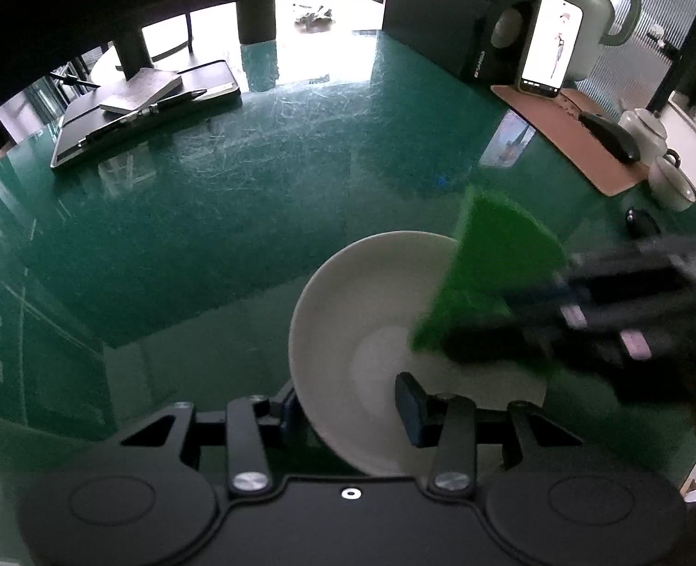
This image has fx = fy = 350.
How much more distant from the viewpoint is pixel column 267, row 134 than pixel column 610, row 426 (centimeters)?
Answer: 11.0 centimeters
Which is nearest the camera out of pixel column 515, row 425 and pixel column 459, row 182?
Answer: pixel column 515, row 425
Tell me the distance between the camera and pixel column 568, row 416. Give it in centimeters.
Answer: 16.7 centimeters
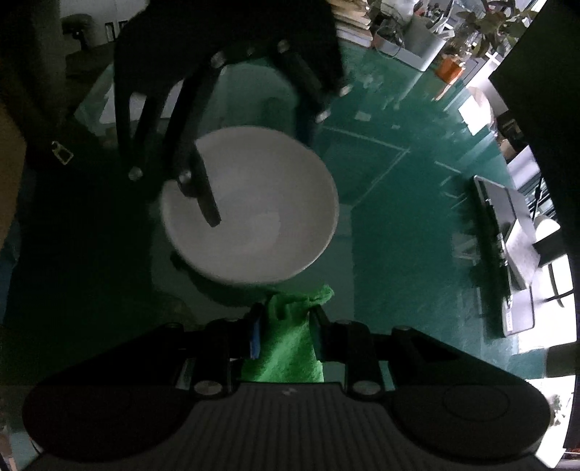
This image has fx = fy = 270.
Tell me the distance between the camera and pixel column 261, row 121. Give it in centimeters.
Answer: 24.9 centimeters
